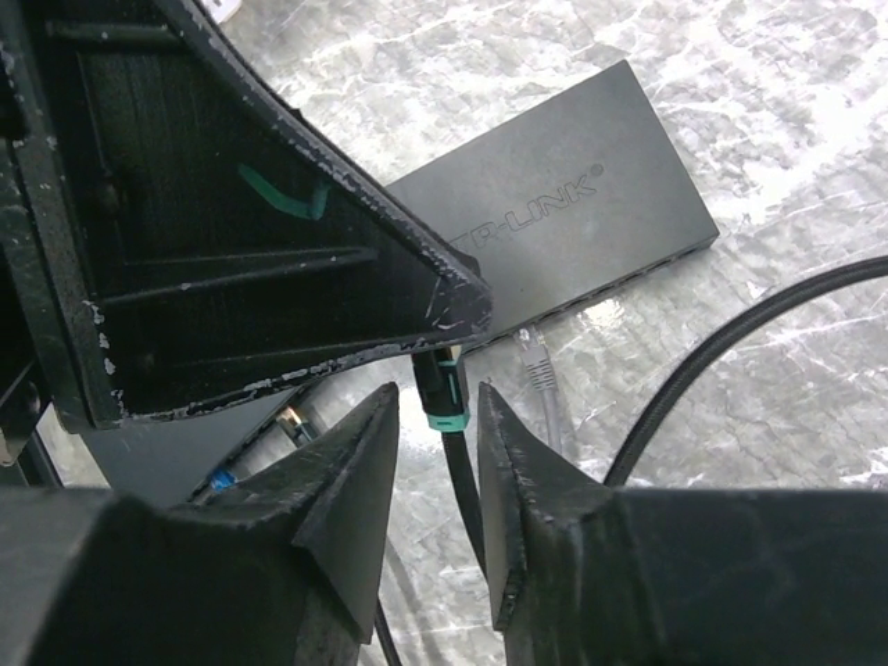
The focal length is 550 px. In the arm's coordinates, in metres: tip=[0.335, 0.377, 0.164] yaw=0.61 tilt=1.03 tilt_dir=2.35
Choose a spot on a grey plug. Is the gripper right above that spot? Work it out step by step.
Grey plug: pixel (534, 364)
Where the gripper would land: (434, 397)
Gap right in the image ≈ 0.010 m
Gap up in the image ≈ 0.018 m
Image right, in the arm's axes = (cos(yaw), sin(yaw)) = (cos(0.61), sin(0.61)) = (0.820, 0.573)
Image up, in the arm's axes = (-sin(yaw), cos(yaw)) = (-0.573, 0.820)
Move = gap right × image right + gap up × image up = 0.010 × (0.820, 0.573) + 0.018 × (-0.573, 0.820) = (-0.002, 0.020) m
Goal = tip + move = (0.335, 0.377) + (-0.002, 0.020) = (0.333, 0.397) m
Length of the move = √((-0.002)² + 0.020²) = 0.02010 m
Lined up (within 0.02 m)? 0.02010 ≥ 0.02, so no
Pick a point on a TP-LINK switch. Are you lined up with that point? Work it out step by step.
TP-LINK switch: pixel (583, 208)
Where the gripper would land: (434, 397)
Gap right in the image ≈ 0.035 m
Gap up in the image ≈ 0.092 m
Image right, in the arm's axes = (cos(yaw), sin(yaw)) = (cos(0.61), sin(0.61)) = (0.820, 0.573)
Image up, in the arm's axes = (-sin(yaw), cos(yaw)) = (-0.573, 0.820)
Move = gap right × image right + gap up × image up = 0.035 × (0.820, 0.573) + 0.092 × (-0.573, 0.820) = (-0.024, 0.095) m
Goal = tip + move = (0.335, 0.377) + (-0.024, 0.095) = (0.311, 0.472) m
Length of the move = √((-0.024)² + 0.095²) = 0.098 m
Lined up (within 0.02 m)? 0.098 ≥ 0.02, so no
